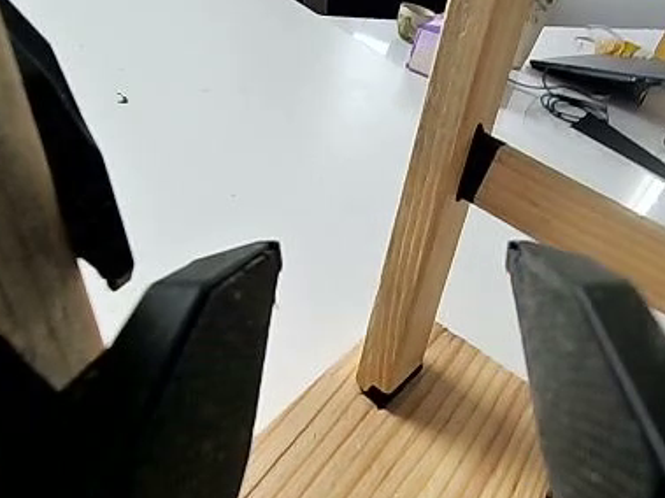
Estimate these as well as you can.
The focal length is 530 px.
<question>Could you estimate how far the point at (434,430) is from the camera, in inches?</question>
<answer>8.5 inches</answer>
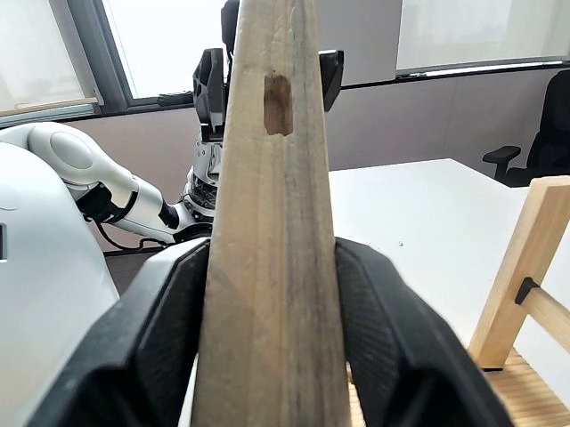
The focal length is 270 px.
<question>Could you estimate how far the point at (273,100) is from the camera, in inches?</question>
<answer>4.3 inches</answer>
